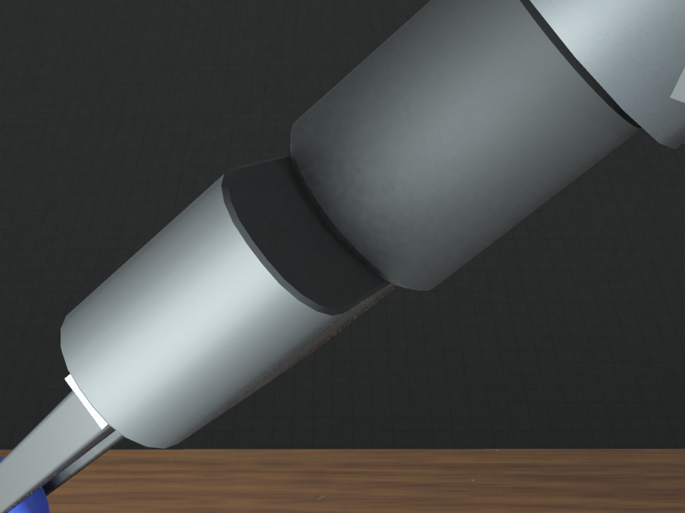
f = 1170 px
Prompt: What's the depth of pixel (369,42) in this frame (m)?
Response: 3.35 m

Prompt: What's the depth of pixel (439,94) in this frame (m)?
Response: 0.27 m

Prompt: What's the depth of pixel (591,271) in this frame (m)?
Response: 2.52 m

Prompt: What's the depth of pixel (183,263) in this frame (m)?
Response: 0.26 m

Prompt: What's the depth of pixel (441,390) in this frame (m)?
Response: 2.23 m

Prompt: What's the depth of pixel (277,147) in this frame (m)?
Response: 2.91 m

Prompt: How much distance separates the camera from pixel (136,34) (m)?
Response: 3.38 m

